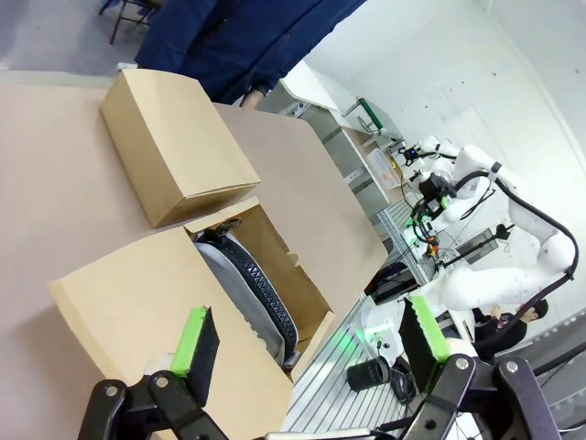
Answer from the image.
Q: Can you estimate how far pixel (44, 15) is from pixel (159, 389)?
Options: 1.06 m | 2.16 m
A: 2.16 m
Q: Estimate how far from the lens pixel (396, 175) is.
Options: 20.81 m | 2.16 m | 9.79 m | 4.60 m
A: 2.16 m
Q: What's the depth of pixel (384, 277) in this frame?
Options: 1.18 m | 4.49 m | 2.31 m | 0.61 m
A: 2.31 m
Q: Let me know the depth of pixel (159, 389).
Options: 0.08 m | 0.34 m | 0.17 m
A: 0.08 m
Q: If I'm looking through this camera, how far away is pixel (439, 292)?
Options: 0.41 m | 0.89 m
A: 0.89 m
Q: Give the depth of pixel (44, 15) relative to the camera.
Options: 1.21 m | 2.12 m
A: 1.21 m
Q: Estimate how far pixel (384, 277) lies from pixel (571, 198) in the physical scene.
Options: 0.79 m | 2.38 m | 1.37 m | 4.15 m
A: 2.38 m
